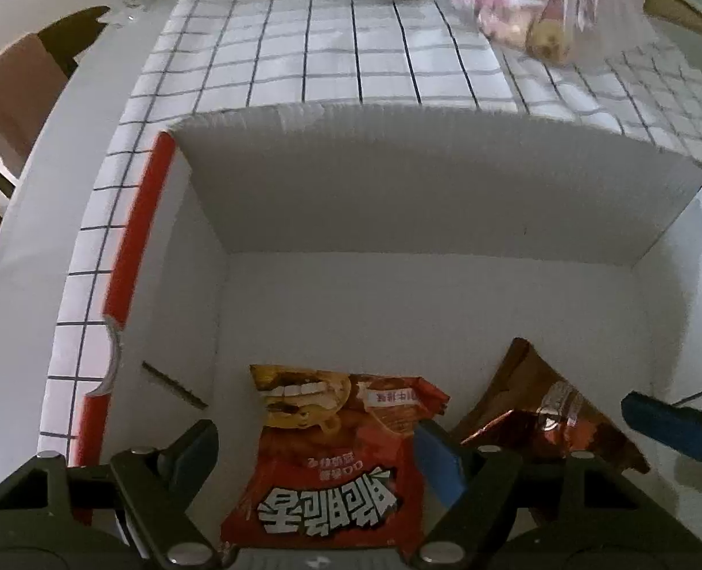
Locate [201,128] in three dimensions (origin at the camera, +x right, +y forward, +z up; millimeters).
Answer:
(-64, 173, 70)

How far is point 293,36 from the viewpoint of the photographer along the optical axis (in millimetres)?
378

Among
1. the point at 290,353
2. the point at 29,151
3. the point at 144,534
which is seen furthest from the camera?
the point at 29,151

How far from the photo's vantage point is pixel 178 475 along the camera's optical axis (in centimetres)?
9.5

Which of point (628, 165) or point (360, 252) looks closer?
point (628, 165)

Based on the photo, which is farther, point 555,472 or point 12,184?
point 12,184

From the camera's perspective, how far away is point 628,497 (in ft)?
0.22

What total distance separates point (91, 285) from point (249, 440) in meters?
0.16

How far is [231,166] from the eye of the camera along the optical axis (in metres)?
0.19

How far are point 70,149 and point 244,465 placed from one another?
0.33 metres

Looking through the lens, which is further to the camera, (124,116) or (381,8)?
(381,8)

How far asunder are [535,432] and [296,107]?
0.17m

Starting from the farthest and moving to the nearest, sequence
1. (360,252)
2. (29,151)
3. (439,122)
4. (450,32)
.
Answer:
(29,151) > (450,32) > (360,252) > (439,122)

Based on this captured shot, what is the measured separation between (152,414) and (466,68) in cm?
36.0

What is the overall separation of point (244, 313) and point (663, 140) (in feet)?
1.31

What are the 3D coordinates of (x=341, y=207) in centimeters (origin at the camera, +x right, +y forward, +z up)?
(-0.4, 22.2, 4.1)

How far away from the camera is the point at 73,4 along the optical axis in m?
0.61

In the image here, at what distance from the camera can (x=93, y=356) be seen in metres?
0.23

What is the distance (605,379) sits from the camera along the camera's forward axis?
8.60 inches

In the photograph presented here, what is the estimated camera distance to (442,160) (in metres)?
0.19

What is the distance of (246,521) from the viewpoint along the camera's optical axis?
0.563 ft

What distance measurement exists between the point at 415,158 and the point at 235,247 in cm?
12.2

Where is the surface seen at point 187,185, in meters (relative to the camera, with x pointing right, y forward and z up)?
(-0.074, 0.184, 0.047)
